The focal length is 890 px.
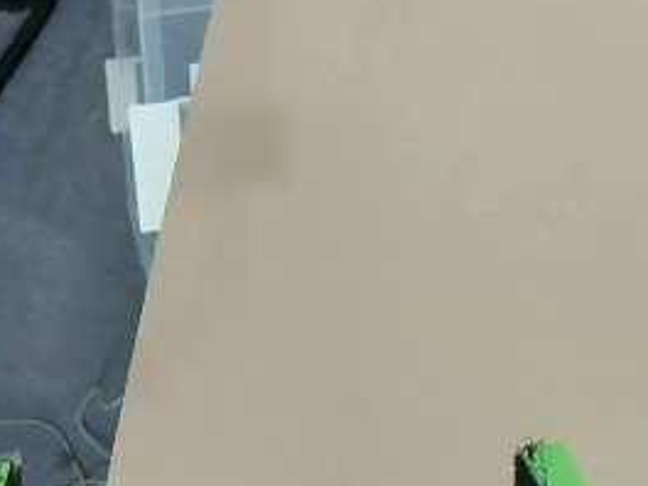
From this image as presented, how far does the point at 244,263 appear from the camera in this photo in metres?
0.341

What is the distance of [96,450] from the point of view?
1.247 m

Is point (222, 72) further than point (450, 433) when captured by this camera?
No

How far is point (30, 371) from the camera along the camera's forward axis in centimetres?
120.7

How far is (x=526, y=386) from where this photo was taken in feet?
1.191

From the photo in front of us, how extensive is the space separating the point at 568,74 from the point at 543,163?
3.5 cm

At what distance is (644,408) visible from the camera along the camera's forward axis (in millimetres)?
371

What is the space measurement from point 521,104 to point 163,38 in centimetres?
70.2

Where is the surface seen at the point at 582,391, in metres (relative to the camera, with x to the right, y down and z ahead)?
(0.110, 0.063, 0.366)

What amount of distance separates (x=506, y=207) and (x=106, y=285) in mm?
919

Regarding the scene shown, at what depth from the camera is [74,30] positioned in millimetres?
1083

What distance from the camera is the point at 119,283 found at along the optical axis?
1.181 metres

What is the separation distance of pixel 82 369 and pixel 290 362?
92.7cm

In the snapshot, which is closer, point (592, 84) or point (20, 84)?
point (592, 84)

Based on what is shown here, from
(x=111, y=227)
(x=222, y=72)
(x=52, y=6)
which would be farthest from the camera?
(x=111, y=227)

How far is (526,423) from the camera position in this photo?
14.51 inches

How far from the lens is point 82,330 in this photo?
119.5 cm

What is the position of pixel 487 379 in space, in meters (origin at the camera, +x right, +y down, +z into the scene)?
(0.067, 0.056, 0.361)

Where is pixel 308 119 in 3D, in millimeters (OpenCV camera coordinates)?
(-6, -46, 326)

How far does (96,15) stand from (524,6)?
2.843 feet

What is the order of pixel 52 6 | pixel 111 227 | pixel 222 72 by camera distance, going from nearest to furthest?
pixel 222 72 < pixel 52 6 < pixel 111 227

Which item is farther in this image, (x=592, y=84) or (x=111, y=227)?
(x=111, y=227)

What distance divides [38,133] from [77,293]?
22.4cm
